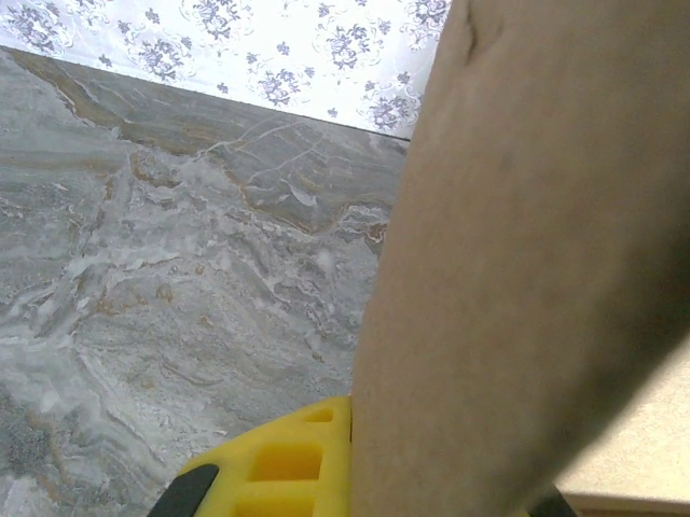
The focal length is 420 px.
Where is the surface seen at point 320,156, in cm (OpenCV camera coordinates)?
(-3.1, -10.8, 44.4)

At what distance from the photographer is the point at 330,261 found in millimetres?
397

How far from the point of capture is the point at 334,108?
448mm

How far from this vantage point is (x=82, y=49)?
1.340ft

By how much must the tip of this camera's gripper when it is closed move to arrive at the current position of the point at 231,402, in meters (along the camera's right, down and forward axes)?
(-0.094, 0.077, 0.236)

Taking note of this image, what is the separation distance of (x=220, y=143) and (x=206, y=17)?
111mm

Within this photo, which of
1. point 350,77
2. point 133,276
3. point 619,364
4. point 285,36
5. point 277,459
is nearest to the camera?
point 619,364

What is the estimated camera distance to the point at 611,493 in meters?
0.148

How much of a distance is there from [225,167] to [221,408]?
0.225 metres

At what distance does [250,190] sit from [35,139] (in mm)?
199

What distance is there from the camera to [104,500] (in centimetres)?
28.6

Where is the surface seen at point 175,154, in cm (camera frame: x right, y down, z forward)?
(-17.0, -10.2, 40.8)

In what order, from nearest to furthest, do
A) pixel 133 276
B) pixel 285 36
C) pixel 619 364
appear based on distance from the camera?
1. pixel 619 364
2. pixel 133 276
3. pixel 285 36

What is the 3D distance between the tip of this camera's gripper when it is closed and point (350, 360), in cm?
27.5

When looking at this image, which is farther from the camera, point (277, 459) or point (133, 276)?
point (133, 276)

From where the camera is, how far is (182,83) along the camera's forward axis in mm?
435

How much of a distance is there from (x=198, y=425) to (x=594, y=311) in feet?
1.093

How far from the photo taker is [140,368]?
325mm

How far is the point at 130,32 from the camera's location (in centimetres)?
38.7

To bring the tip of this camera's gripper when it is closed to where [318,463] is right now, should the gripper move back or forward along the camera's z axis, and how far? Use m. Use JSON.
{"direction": "back", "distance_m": 0.022}

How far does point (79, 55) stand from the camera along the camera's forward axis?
0.415 m

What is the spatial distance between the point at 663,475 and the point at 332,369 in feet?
0.811

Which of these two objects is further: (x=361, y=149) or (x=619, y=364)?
(x=361, y=149)

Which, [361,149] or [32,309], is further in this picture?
[361,149]

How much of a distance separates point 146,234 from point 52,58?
0.224 m

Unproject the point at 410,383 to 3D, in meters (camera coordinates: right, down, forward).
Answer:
(0.009, 0.019, 0.063)

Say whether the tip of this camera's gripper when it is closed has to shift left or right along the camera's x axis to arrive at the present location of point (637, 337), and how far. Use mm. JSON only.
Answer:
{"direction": "right", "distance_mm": 24}
